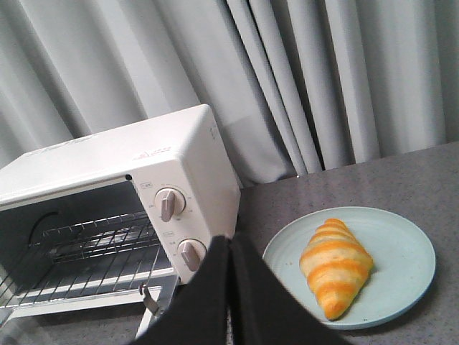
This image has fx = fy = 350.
The bread is approximately three inches in width.
Looking through the camera, the bread is about fifteen inches away.
In camera coordinates, the plate has a depth of seventeen inches.
The camera is separated from the oven by seventeen inches.
